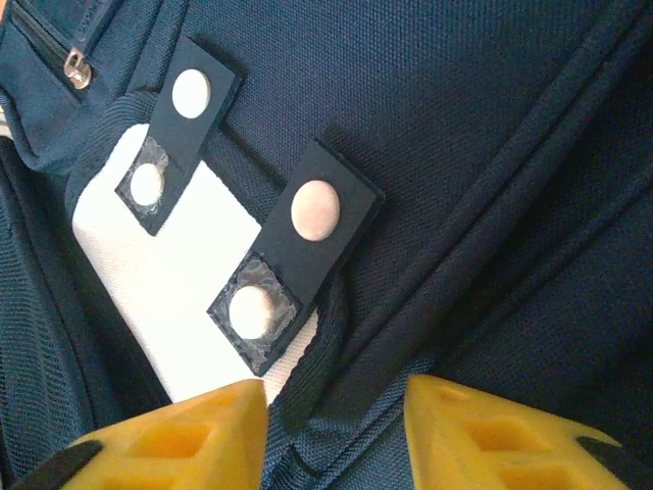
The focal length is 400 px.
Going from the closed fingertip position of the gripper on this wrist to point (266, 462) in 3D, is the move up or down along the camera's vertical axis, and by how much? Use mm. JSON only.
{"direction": "down", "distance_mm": 22}

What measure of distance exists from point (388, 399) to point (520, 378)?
31 mm

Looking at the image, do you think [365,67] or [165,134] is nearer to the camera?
[365,67]

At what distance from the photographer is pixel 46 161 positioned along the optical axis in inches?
6.20

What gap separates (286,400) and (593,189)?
85 mm

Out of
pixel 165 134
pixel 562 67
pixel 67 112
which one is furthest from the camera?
pixel 67 112

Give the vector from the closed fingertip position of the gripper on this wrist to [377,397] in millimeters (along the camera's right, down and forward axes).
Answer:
(10, 1, 3)

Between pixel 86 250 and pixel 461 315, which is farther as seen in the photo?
pixel 86 250

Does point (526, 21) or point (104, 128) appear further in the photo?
point (104, 128)

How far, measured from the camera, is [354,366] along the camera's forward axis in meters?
0.10

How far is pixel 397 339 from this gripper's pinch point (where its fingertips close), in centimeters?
2.0

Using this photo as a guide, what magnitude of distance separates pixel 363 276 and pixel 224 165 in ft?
0.17

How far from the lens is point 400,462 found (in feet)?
0.31

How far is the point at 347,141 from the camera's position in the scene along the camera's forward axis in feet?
0.32

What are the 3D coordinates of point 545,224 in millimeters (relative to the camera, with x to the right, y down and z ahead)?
(46, -5, 85)

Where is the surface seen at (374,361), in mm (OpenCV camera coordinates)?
(12, 27, 95)

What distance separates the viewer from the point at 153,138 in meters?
0.13

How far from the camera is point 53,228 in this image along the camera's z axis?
6.09 inches

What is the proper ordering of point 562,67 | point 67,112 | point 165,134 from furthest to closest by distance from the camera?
point 67,112, point 165,134, point 562,67

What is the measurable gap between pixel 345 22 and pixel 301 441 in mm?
106

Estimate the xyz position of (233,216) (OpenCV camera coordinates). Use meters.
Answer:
(-0.027, -0.009, 0.116)

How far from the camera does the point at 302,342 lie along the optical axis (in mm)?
103

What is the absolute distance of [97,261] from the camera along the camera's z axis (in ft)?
0.46

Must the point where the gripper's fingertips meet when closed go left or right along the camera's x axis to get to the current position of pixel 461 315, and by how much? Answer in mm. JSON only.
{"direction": "right", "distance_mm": 29}

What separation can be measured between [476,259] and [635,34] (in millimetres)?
49

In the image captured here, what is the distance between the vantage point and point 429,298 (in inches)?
3.53

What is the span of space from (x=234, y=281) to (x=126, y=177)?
5.9cm
